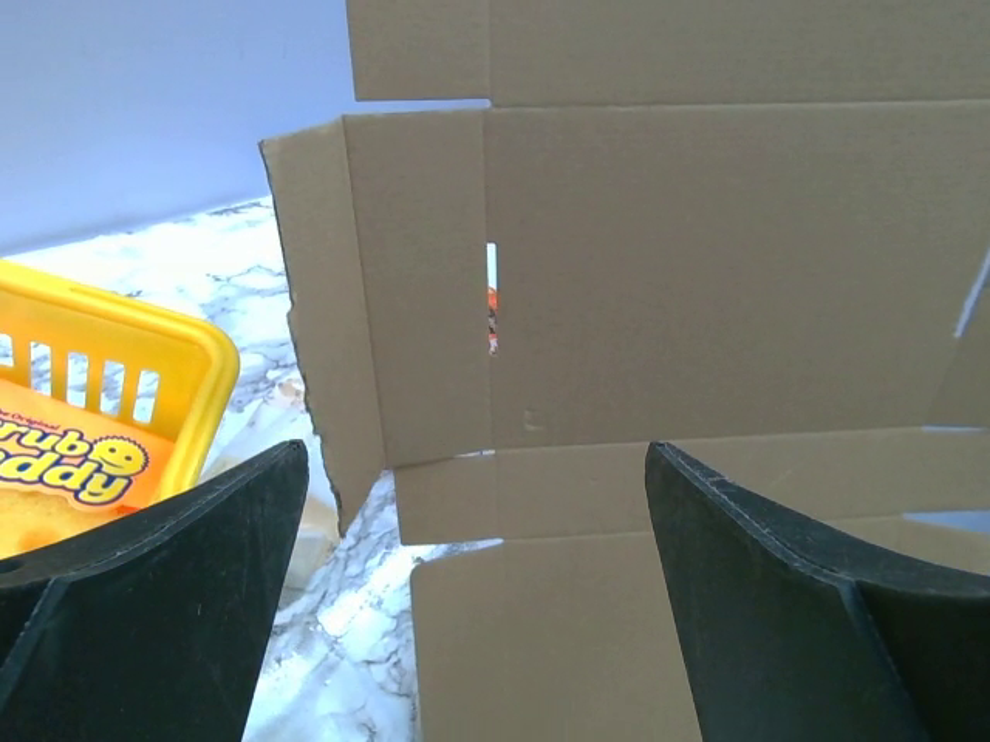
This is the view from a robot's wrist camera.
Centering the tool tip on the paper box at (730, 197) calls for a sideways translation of 11.2 cm right.
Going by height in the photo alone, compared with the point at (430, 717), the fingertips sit higher.
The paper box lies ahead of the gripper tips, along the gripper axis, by 15.7 cm.
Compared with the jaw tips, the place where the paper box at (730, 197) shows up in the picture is higher.
